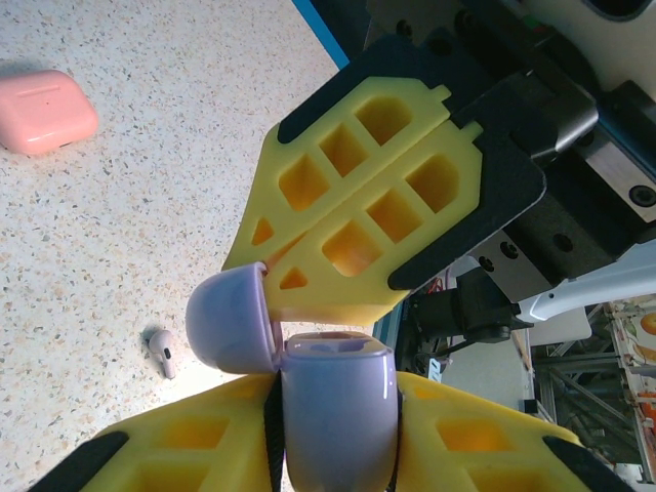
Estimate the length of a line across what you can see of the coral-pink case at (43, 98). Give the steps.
Actual size ≈ 4.6 cm
Opposite edges: (39, 72), (52, 149)
Apparent size = √((52 − 39)² + (149 − 72)²) = 78 px
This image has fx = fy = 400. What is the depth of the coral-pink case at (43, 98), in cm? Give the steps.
Depth = focal length × actual size ÷ apparent size = 400 × 4.6 ÷ 78 = 23.6 cm
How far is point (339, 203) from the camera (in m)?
0.088
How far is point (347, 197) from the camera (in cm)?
8.8
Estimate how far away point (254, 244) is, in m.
0.091
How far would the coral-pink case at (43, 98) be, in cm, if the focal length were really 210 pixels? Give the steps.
Depth = focal length × actual size ÷ apparent size = 210 × 4.6 ÷ 78 = 12.4 cm
